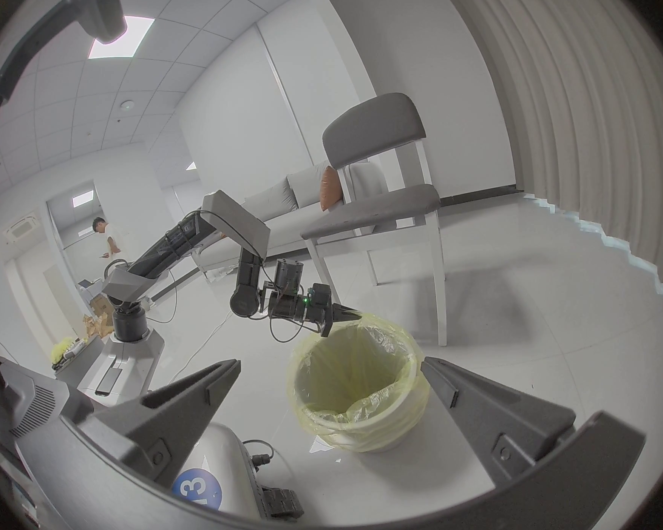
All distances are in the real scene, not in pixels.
(1) Work out how far the spot at pixel [187, 271] is from the spot at pixel [268, 382].
Solution: approx. 12.7 feet
(2) I need to know: is the spot at pixel [268, 382] over 1.1 feet from the camera? (yes/no)
Solution: yes
(3) Depth to the spot at pixel [455, 111], please.
Solution: approx. 4.2 feet
(4) Report the point-to-point distance between the spot at pixel [149, 230] and the spot at pixel [345, 94].
Solution: approx. 12.3 feet
(5) Distance from camera to the spot at pixel [298, 299]: does it exceed 3 feet? (yes/no)
Solution: no
(6) Which is the more faraway one, the spot at pixel [345, 94] or the spot at pixel [187, 271]?
Solution: the spot at pixel [187, 271]
(7) Tell me if the spot at pixel [482, 338] is beyond 1 foot from the camera. (yes/no)
Solution: yes
(8) Say the depth of the spot at pixel [149, 230].
Solution: approx. 8.7 feet
